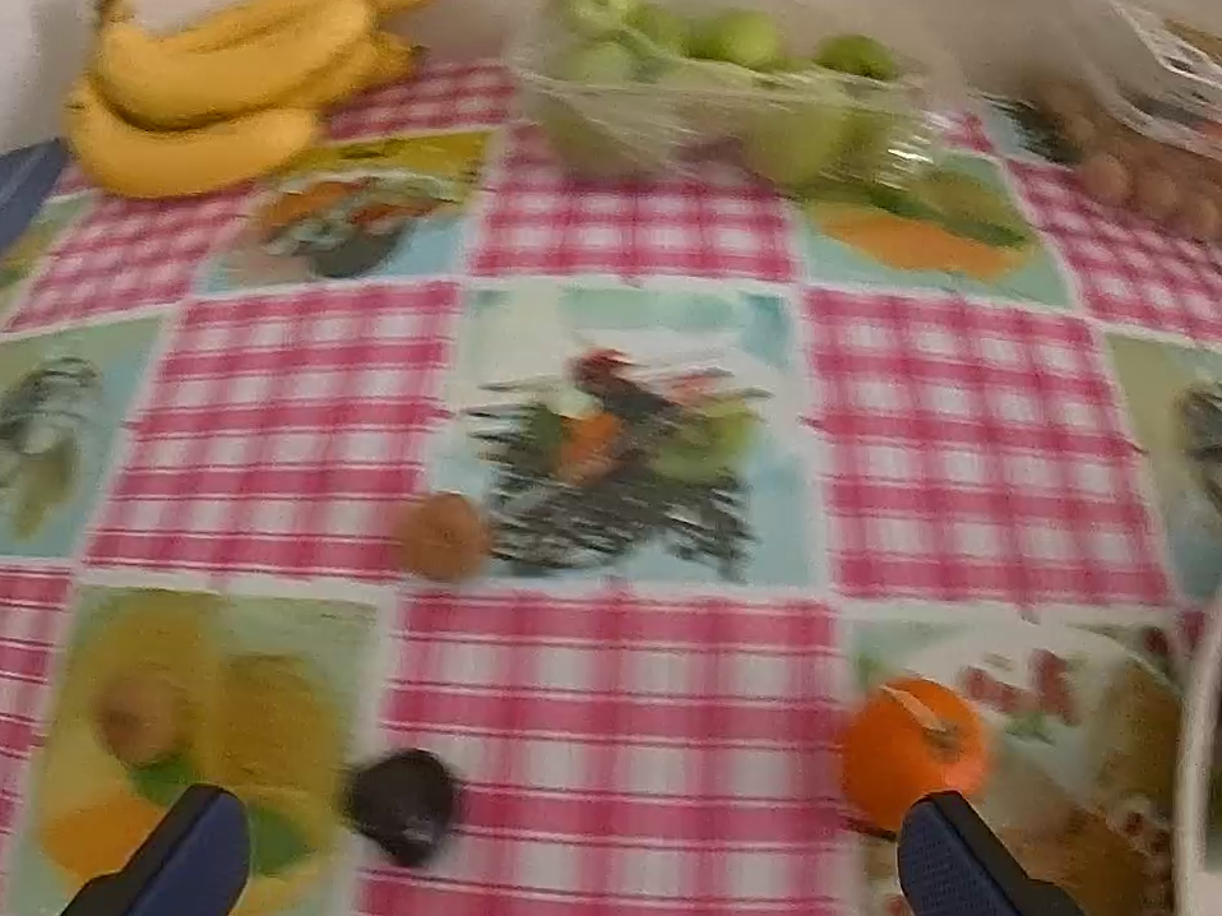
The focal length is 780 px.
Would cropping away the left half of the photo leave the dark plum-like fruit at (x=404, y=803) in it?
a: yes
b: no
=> b
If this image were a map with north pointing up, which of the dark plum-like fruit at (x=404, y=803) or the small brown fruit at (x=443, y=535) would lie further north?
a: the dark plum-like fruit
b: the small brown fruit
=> b
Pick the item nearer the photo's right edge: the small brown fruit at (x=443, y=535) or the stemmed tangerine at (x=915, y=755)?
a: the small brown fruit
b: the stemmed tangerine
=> b
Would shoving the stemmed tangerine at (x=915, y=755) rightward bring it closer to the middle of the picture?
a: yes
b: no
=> b
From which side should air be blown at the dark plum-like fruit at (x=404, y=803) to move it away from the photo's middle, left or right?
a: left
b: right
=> b
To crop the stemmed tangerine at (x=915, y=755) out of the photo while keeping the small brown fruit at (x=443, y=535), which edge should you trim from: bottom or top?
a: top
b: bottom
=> b
